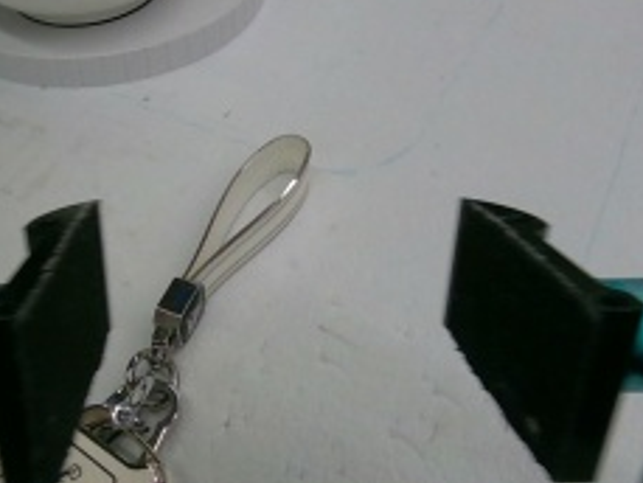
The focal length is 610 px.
Q1. What's the range from the camera to pixel (557, 21)? No need to be exact.
A1. It's roughly 315 mm from the lens.

Q2. What's the range from the camera to pixel (108, 428)? No need to be exact.
A2. It's roughly 149 mm from the lens.

Q3. What's the range from the camera to pixel (408, 209)? No need to be exact.
A3. It's roughly 228 mm from the lens.

Q4. What's the range from the camera to pixel (470, 164)? No need to be exact.
A4. It's roughly 245 mm from the lens.

Q5. What's the range from the camera to pixel (383, 141)? No need to be exact.
A5. It's roughly 252 mm from the lens.

Q6. What's the range from the camera to pixel (386, 419)? No need to be exact.
A6. It's roughly 174 mm from the lens.

